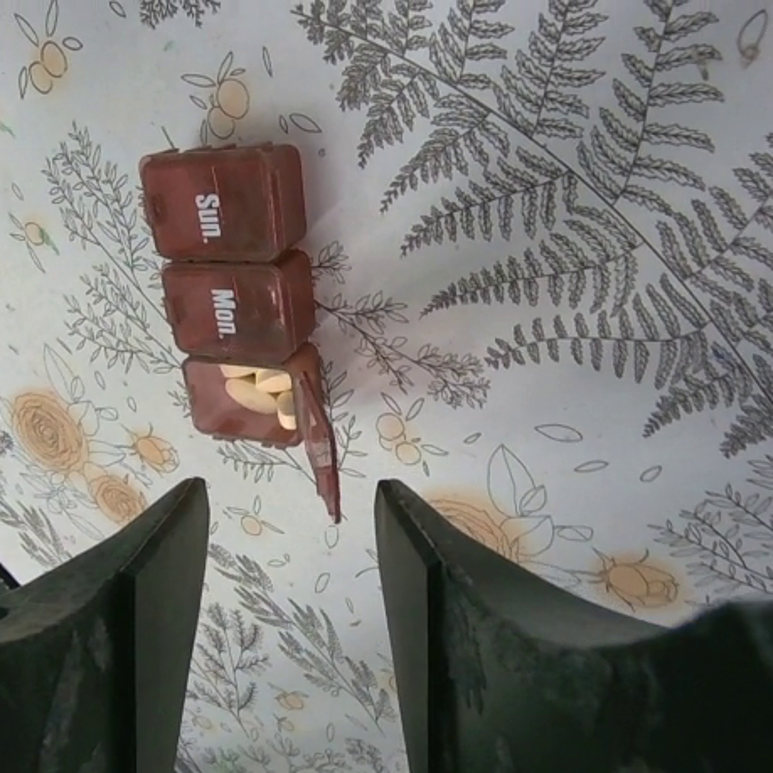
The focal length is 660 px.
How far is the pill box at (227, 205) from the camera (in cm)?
18.1
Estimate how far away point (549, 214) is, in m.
0.159
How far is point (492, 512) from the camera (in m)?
0.207
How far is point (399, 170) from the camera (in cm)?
16.9
